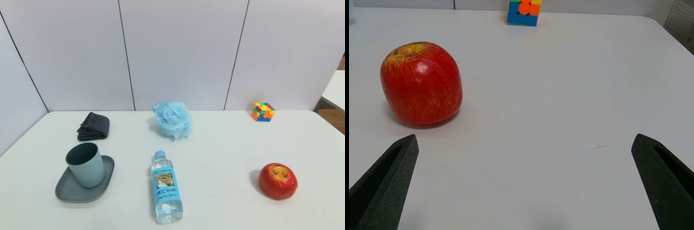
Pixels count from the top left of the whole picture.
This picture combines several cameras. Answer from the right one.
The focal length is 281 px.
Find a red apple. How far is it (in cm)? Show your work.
Location: (421, 84)
Edge pixels: (413, 43), (431, 126)
Span in the image = √((431 − 413)² + (126 − 43)²) = 85 px
True span ≈ 8.1 cm
Distance = focal length × true span / span in the image = 281 × 8.1 / 85 = 26.8 cm
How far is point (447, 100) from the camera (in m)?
0.27
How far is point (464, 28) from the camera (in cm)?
49.1
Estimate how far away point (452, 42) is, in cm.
44.7
